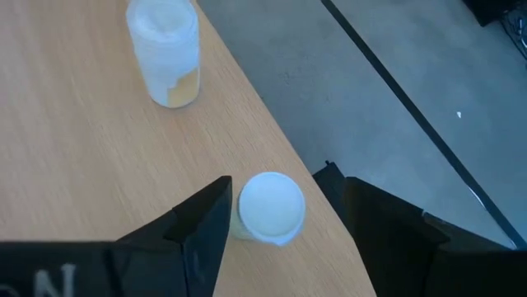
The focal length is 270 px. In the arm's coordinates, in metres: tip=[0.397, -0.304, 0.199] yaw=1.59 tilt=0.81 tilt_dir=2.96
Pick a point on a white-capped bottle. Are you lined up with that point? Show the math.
White-capped bottle: at (270, 206)
Going straight down, the gripper lands at: (290, 192)
Error right in the picture ≈ -0.010 m
Error up in the picture ≈ -0.007 m
Picture right, in the arm's axes = (cos(yaw), sin(yaw)) = (cos(1.59), sin(1.59)) = (-0.019, 1.000)
Picture up, in the arm's axes = (-sin(yaw), cos(yaw)) = (-1.000, -0.019)
Move = error right · picture right + error up · picture up = -0.010 · (-0.019, 1.000) + (-0.007) · (-1.000, -0.019) = (0.007, -0.010) m
Goal = tip + move = (0.397, -0.304) + (0.007, -0.010) = (0.404, -0.314) m
Distance to move = √(0.007² + (-0.010)²) = 0.012 m
Lined up (within 0.02 m)? 0.012 < 0.02, so yes
